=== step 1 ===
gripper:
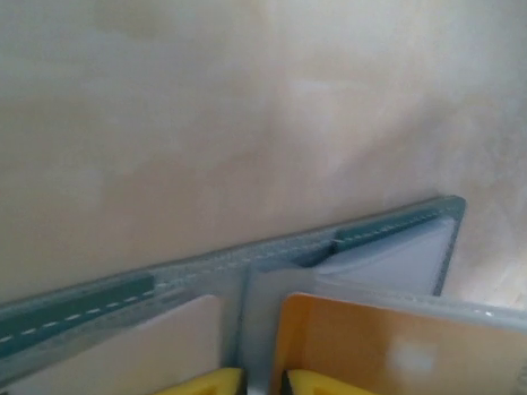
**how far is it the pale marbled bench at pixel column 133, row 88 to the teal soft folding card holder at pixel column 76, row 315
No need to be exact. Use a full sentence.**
The segment joining the pale marbled bench at pixel column 133, row 88 and the teal soft folding card holder at pixel column 76, row 315 has a length of 0.03 m.

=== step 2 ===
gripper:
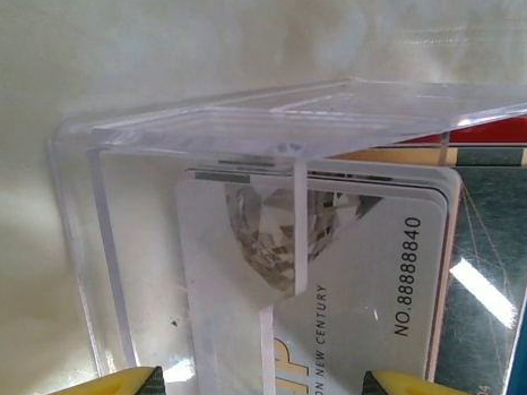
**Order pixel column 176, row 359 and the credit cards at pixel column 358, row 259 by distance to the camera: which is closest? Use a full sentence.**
When pixel column 176, row 359 and the credit cards at pixel column 358, row 259 are compared by distance to the camera, the closer is the credit cards at pixel column 358, row 259.

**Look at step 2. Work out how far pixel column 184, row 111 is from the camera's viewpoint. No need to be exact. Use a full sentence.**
Relative to the camera, pixel column 184, row 111 sits at a depth of 0.10 m.

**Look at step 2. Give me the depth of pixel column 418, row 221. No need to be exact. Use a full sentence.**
Judging by eye, pixel column 418, row 221 is 0.08 m from the camera.

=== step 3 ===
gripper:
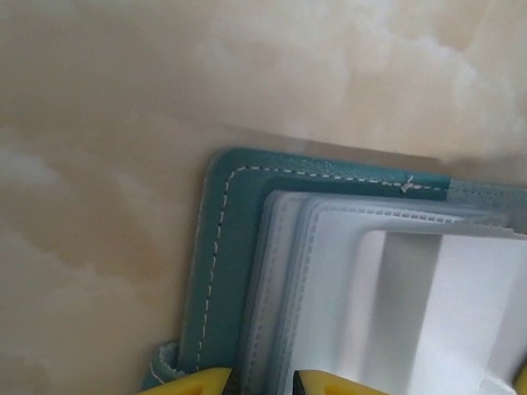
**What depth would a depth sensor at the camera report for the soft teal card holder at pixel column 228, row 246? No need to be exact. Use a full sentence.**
The soft teal card holder at pixel column 228, row 246 has a depth from the camera of 0.08 m.

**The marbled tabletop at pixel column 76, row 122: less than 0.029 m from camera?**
no

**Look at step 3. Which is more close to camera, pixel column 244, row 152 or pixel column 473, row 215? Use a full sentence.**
Of pixel column 244, row 152 and pixel column 473, row 215, the shallower in depth is pixel column 244, row 152.

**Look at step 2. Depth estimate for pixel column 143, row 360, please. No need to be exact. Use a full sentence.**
The camera is separated from pixel column 143, row 360 by 0.11 m.

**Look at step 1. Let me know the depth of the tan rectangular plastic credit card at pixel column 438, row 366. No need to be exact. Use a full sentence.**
Judging by eye, the tan rectangular plastic credit card at pixel column 438, row 366 is 0.08 m from the camera.

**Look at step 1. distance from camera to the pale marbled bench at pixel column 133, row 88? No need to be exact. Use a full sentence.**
The z-distance from the camera to the pale marbled bench at pixel column 133, row 88 is 0.06 m.

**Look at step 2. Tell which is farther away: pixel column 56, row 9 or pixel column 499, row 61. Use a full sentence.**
Of pixel column 56, row 9 and pixel column 499, row 61, the camera is farther from pixel column 499, row 61.

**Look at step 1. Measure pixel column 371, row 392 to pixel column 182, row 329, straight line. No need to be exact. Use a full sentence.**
The distance from pixel column 371, row 392 to pixel column 182, row 329 is 0.04 m.

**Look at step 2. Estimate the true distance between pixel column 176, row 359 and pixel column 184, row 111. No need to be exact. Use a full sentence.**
The distance of pixel column 176, row 359 from pixel column 184, row 111 is about 0.06 m.

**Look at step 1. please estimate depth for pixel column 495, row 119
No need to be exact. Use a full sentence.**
From the lens, pixel column 495, row 119 is about 0.14 m away.

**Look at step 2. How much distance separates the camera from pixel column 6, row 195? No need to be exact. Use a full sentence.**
Relative to the camera, pixel column 6, row 195 sits at a depth of 0.08 m.

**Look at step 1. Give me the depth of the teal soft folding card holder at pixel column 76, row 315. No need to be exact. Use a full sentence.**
The teal soft folding card holder at pixel column 76, row 315 sits 0.07 m from the camera.

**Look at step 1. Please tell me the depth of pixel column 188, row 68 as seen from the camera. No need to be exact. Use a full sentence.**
The camera is separated from pixel column 188, row 68 by 0.07 m.

